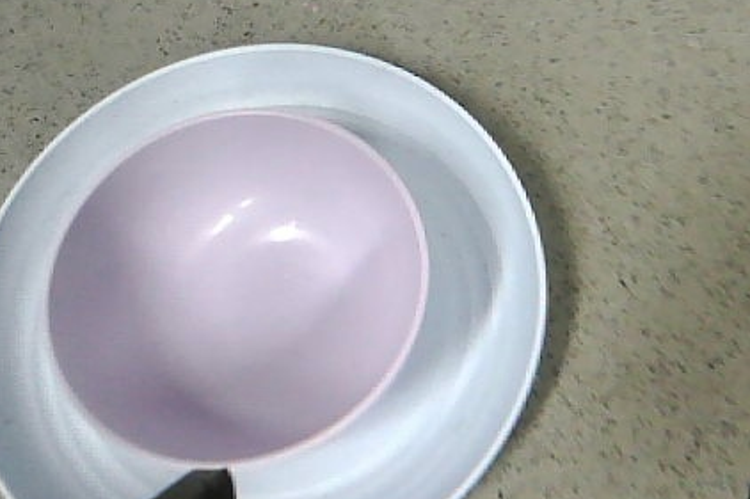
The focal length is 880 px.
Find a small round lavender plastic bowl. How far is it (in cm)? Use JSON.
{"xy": [239, 290], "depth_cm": 34.7}
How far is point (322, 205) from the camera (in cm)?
34.4
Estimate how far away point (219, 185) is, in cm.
34.0
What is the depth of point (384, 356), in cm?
32.2
